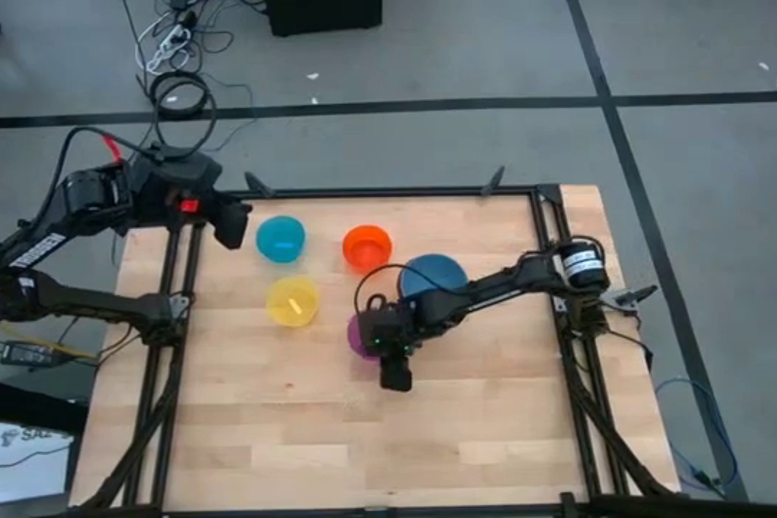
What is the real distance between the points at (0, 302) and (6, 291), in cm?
2.1
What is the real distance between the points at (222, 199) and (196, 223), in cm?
8.1
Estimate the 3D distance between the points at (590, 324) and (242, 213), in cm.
69.6
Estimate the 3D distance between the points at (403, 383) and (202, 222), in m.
0.47
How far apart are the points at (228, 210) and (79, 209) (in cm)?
18.7
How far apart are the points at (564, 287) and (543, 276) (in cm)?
3.5
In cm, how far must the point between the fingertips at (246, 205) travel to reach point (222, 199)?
4.3
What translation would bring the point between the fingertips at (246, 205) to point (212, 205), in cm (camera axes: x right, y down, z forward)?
-3.2, 1.0, -8.3
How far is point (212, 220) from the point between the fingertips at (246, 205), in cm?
9.2
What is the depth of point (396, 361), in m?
0.91
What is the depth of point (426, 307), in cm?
78.0
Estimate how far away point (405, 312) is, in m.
0.81
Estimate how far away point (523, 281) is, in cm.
69.5
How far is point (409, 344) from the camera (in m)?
0.86
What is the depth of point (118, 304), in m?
0.85
